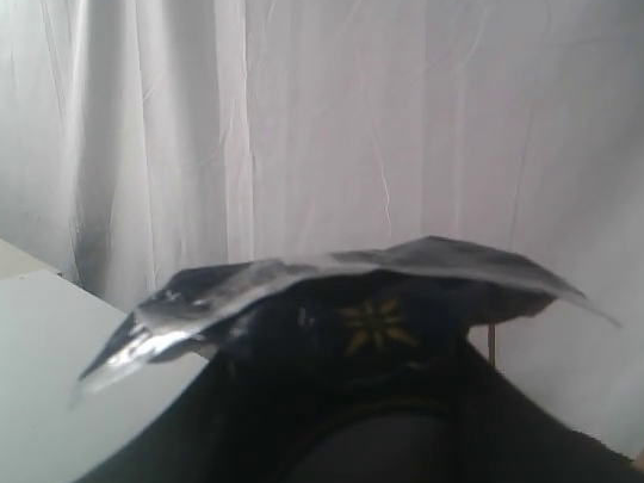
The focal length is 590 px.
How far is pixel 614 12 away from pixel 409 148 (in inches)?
9.36

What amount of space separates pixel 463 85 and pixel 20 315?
760 millimetres

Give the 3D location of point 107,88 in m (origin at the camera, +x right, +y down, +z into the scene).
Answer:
(-0.383, -0.274, 1.055)

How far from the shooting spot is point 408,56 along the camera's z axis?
1.993ft

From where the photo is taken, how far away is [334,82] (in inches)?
27.26

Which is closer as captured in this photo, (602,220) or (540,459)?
(540,459)

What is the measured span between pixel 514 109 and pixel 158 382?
1.799ft

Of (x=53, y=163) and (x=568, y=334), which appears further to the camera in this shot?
(x=53, y=163)

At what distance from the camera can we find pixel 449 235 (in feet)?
2.07

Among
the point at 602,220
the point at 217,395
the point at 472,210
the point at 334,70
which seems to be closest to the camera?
the point at 217,395

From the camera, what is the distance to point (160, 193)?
3.351ft

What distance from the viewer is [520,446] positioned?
0.247 feet

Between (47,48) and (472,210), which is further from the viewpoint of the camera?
(47,48)

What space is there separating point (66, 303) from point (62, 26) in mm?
526

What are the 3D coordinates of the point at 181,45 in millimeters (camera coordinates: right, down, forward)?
(-212, -296, 884)

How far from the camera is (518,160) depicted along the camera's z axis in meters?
0.55

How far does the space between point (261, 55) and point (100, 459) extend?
0.52 meters

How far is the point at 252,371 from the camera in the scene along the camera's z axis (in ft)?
0.33

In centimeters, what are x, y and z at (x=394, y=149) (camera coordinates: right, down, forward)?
(8.1, -10.3, 65.4)

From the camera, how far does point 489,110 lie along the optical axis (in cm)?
56.0

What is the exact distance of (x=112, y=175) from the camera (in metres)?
1.11

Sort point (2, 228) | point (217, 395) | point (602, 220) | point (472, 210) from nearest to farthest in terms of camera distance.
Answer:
point (217, 395) → point (602, 220) → point (472, 210) → point (2, 228)

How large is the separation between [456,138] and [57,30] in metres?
0.89
